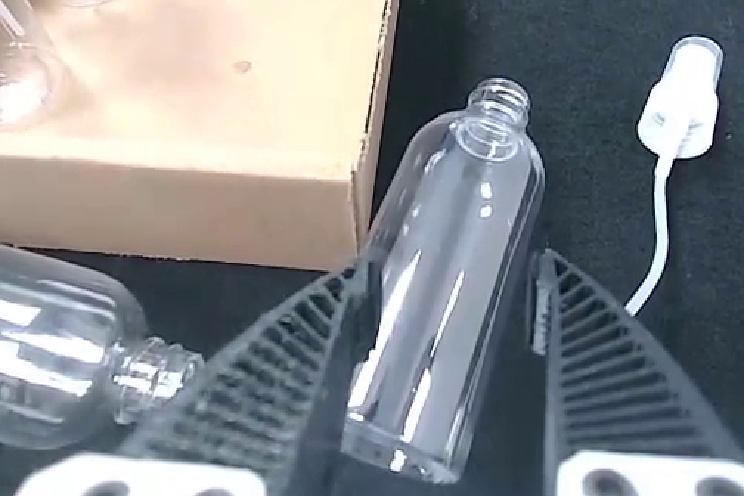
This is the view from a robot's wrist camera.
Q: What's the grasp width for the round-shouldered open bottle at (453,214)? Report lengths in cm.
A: 3.6 cm.
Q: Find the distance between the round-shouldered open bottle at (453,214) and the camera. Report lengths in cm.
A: 17.2 cm.
